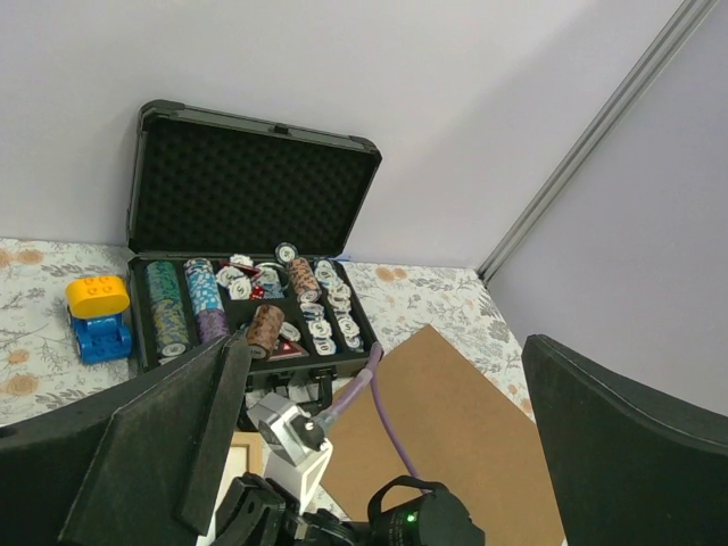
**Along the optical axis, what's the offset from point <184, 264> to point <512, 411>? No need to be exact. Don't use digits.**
One hundred thirty-two millimetres.

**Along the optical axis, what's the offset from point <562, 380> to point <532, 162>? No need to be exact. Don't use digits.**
Eight hundred fifteen millimetres.

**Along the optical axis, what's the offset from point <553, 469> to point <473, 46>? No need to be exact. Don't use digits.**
Five hundred eighty-three millimetres.

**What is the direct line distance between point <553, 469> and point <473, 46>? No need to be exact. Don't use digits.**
Seven hundred four millimetres.

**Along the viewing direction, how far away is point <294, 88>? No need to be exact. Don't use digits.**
Six hundred sixty millimetres.

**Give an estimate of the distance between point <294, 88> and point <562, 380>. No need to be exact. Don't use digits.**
Six hundred twenty-seven millimetres.

